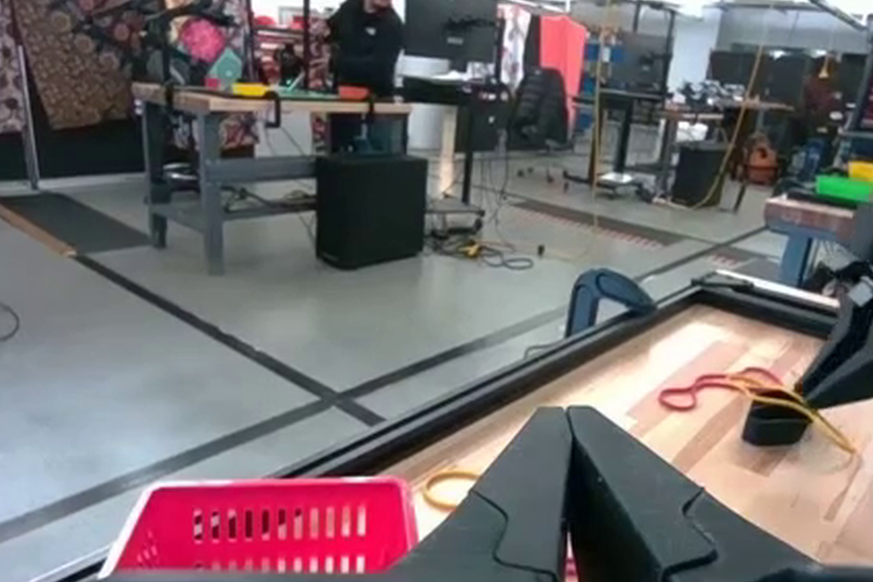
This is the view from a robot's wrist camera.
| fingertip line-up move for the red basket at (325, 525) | Left: 9.2 cm and down: 12.9 cm |
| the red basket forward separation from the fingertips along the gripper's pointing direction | 15.0 cm |
